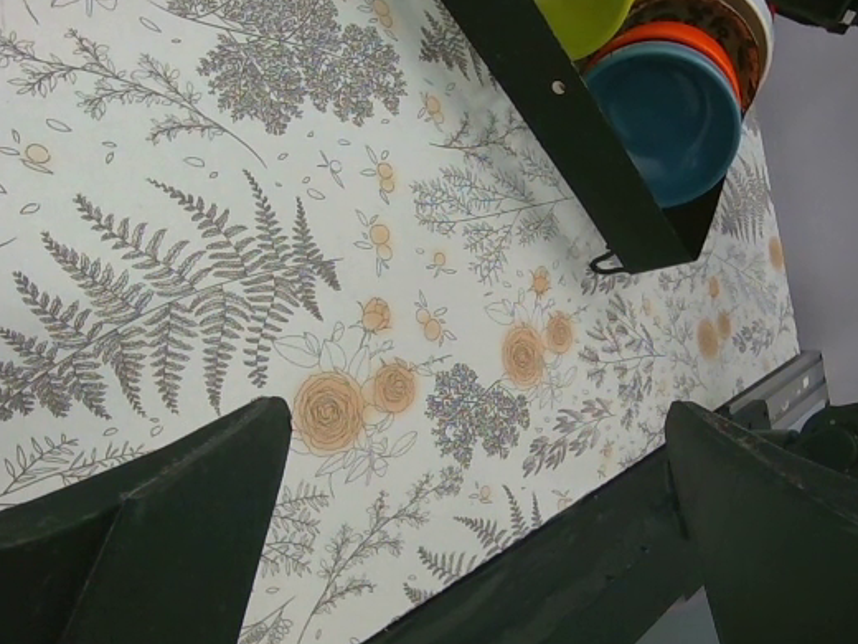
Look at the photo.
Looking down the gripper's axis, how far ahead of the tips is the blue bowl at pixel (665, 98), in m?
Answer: 0.31 m
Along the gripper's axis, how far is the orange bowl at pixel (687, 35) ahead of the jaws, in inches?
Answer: 13 in
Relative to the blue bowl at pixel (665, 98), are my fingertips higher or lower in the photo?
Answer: lower
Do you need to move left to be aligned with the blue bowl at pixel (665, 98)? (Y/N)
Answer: N
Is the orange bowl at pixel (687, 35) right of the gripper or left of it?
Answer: right
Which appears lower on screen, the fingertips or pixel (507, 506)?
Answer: pixel (507, 506)
